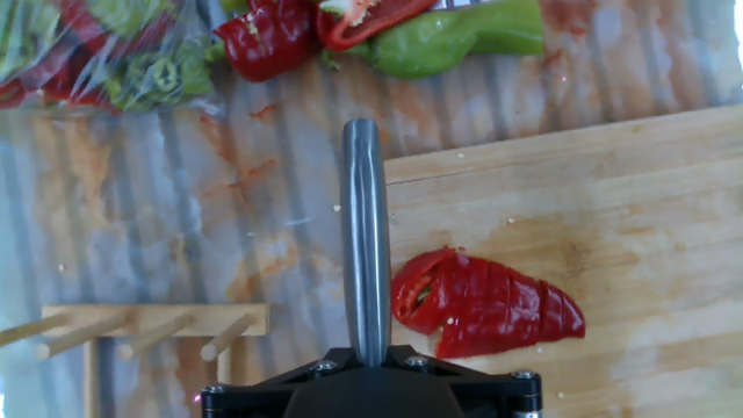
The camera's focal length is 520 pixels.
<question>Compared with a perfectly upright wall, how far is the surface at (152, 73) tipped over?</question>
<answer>77 degrees</answer>
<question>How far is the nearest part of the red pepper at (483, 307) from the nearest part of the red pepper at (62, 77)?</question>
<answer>22.3 centimeters</answer>
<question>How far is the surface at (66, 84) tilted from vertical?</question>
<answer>54 degrees</answer>
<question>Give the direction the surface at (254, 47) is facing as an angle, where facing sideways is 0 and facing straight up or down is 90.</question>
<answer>57 degrees</answer>
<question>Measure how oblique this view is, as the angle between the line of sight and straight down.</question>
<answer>2 degrees</answer>
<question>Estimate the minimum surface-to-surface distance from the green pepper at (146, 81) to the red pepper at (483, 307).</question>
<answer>18.7 centimeters</answer>
